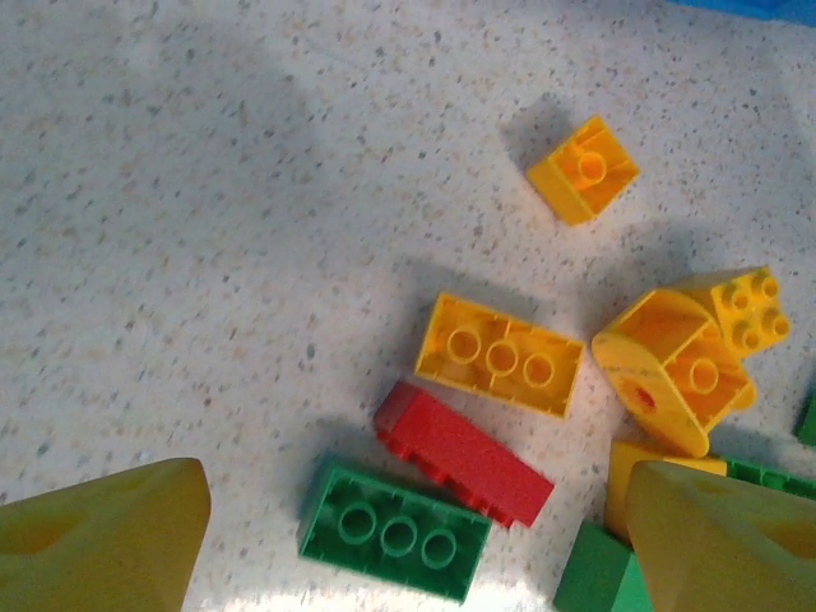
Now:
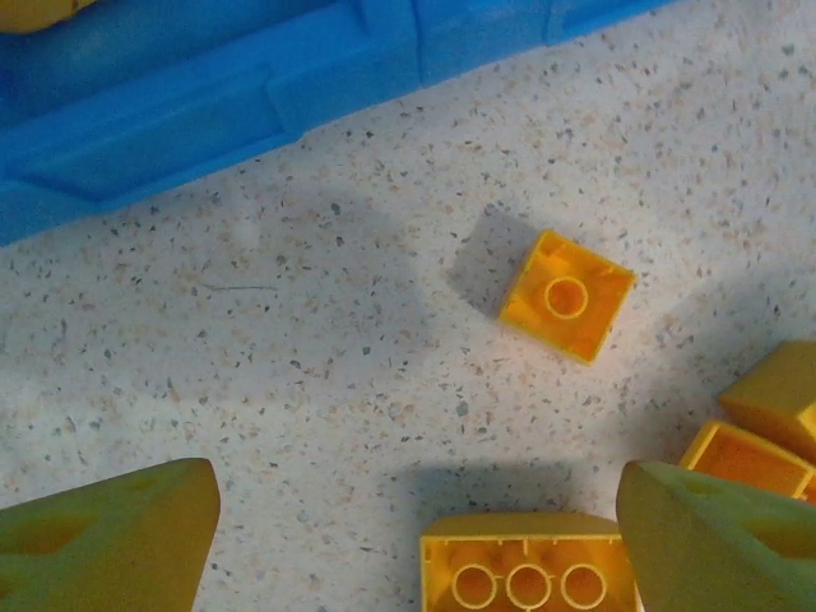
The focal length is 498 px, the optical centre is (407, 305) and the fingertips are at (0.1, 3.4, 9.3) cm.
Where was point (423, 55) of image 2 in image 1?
out of view
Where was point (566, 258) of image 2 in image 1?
[595, 148]
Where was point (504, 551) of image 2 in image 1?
[494, 325]
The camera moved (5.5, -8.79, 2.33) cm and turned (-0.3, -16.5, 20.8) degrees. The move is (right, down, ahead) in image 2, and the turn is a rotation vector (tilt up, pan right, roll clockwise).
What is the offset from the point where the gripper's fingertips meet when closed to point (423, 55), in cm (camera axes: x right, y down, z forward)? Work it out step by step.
Match in image 1: out of view, so can't triangulate
Depth by eye ≈ 13.6 cm
Right of the camera = (x − centre x) × depth ÷ focal length = (423 − 407) × 13.6 ÷ 498 = 0.4 cm
Down from the camera = (y − centre y) × depth ÷ focal length = (55 − 305) × 13.6 ÷ 498 = -6.8 cm
From the fingertips = (right, down, depth) − fingertips = (0.4, -6.8, 13.6) − (0.1, 3.4, 9.3) = (0.3, -10.2, 4.3) cm
Would the fingertips close on that exact spot? no
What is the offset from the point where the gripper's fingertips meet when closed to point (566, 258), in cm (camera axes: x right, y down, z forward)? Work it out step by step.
Match in image 1: (595, 148)
Lens distortion: small
Corrected for the turn = (595, 148) rotated by (0.3, 16.5, -20.8) degrees = (696, 28)
Shift in y = 28 − 258 = -230 px
Pixels from centre = 28 − 305 = -277 px
Depth = (focal length × move down − pixels from centre × move ahead) ÷ shift = (498 × (-8.79) − (-277) × 2.33) ÷ (-230) = (-4377.42 − (-645.41)) ÷ (-230) = -3732.01 ÷ (-230) = 16.2 cm
Right of the camera = (x − centre x) × depth ÷ focal length = (566 − 407) × 16.2 ÷ 498 = 5.2 cm
Down from the camera = (y − centre y) × depth ÷ focal length = (258 − 305) × 16.2 ÷ 498 = -1.5 cm
From the fingertips = (right, down, depth) − fingertips = (5.2, -1.5, 16.2) − (0.1, 3.4, 9.3) = (5.1, -4.9, 6.9) cm
Would the fingertips close on that exact spot? no
